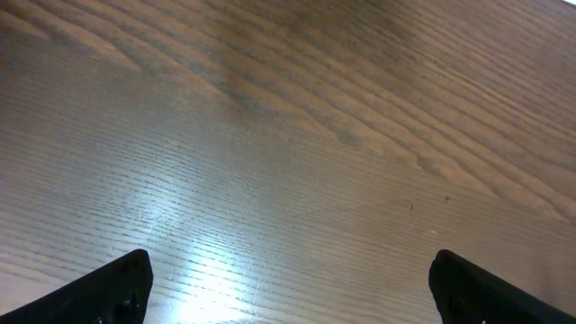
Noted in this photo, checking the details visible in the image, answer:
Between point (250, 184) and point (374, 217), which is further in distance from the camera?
point (374, 217)

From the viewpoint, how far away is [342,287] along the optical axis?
281mm

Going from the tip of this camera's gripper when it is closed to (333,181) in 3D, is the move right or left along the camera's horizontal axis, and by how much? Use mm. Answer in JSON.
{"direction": "right", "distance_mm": 38}

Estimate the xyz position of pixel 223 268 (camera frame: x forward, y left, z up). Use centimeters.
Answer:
(25.5, 5.9, -9.3)

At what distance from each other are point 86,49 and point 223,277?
207 mm

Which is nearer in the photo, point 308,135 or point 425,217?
point 308,135

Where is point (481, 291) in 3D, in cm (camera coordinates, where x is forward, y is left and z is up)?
(7.0, -4.6, -3.1)

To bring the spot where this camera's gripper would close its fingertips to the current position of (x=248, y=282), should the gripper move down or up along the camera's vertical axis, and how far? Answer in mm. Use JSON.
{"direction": "down", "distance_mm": 74}

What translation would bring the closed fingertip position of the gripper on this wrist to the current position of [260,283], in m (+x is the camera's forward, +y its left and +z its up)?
(0.169, 0.027, -0.075)

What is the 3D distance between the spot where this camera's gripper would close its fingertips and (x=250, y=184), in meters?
0.154

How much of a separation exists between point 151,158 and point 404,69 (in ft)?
0.724

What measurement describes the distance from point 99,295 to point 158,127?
172 mm

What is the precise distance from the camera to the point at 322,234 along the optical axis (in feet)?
0.873

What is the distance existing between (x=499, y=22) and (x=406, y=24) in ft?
0.299

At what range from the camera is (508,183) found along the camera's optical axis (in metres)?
0.292

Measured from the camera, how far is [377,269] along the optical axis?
28.5 centimetres

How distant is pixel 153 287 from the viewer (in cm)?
24.7

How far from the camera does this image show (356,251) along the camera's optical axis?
0.907 feet

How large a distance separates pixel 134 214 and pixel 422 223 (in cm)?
25.9

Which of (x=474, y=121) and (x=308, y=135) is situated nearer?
(x=308, y=135)

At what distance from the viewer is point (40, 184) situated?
0.216m

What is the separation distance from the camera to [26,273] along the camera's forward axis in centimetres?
22.6

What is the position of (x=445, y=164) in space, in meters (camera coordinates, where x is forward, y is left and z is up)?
(0.275, -0.146, -0.001)

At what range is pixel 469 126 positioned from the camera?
27.1cm

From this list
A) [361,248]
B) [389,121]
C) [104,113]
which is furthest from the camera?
[361,248]

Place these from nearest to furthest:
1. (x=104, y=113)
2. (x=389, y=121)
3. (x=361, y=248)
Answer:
1. (x=104, y=113)
2. (x=389, y=121)
3. (x=361, y=248)

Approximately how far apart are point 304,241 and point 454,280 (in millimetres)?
190
